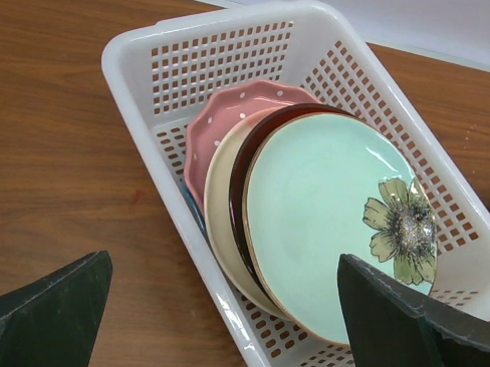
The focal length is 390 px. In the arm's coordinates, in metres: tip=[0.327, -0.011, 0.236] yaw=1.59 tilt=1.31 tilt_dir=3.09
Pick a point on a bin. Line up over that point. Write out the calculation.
Bin: at (218, 20)
Going straight down, the gripper lands at: (171, 336)
Error right in the image ≈ 0.013 m
Error up in the image ≈ 0.267 m
Image right, in the arm's axes = (cos(yaw), sin(yaw)) = (cos(1.59), sin(1.59)) = (-0.019, 1.000)
Image up, in the arm's axes = (-sin(yaw), cos(yaw)) = (-1.000, -0.019)
Move = error right × image right + error up × image up = 0.013 × (-0.019, 1.000) + 0.267 × (-1.000, -0.019) = (-0.267, 0.008) m
New position = tip + move = (0.327, -0.011) + (-0.267, 0.008) = (0.060, -0.003) m
Distance to move = √((-0.267)² + 0.008²) = 0.267 m
Lined up before the move (within 0.02 m)? 0.267 ≥ 0.02, so no
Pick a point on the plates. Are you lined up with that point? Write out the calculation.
Plates: at (318, 206)
Going straight down, the gripper lands at: (171, 336)
Error right in the image ≈ 0.108 m
Error up in the image ≈ 0.097 m
Image right, in the arm's axes = (cos(yaw), sin(yaw)) = (cos(1.59), sin(1.59)) = (-0.019, 1.000)
Image up, in the arm's axes = (-sin(yaw), cos(yaw)) = (-1.000, -0.019)
Move = error right × image right + error up × image up = 0.108 × (-0.019, 1.000) + 0.097 × (-1.000, -0.019) = (-0.099, 0.106) m
New position = tip + move = (0.327, -0.011) + (-0.099, 0.106) = (0.228, 0.095) m
Distance to move = √((-0.099)² + 0.106²) = 0.145 m
Lined up (within 0.02 m)? 0.145 ≥ 0.02, so no
